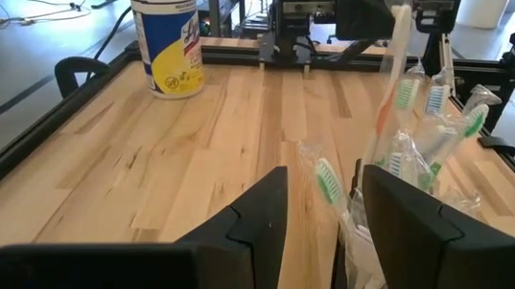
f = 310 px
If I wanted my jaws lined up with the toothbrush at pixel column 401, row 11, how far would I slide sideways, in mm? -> About 67 mm right.
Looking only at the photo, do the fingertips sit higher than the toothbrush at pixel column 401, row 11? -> No.
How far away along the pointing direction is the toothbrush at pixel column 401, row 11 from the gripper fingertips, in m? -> It's 0.16 m.
